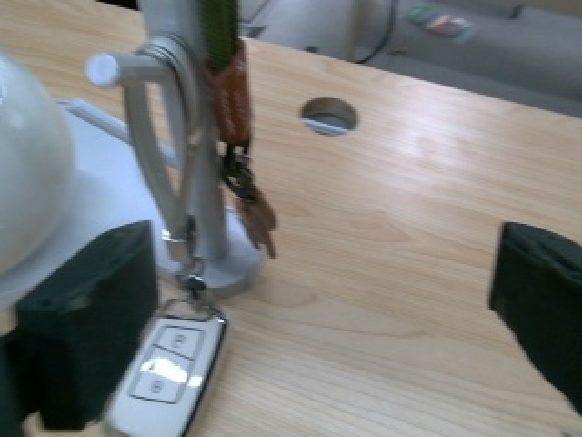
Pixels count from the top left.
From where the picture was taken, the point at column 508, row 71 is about 1.515m away.
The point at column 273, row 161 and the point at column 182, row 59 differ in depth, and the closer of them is the point at column 182, row 59.
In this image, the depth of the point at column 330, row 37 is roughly 1.574m.
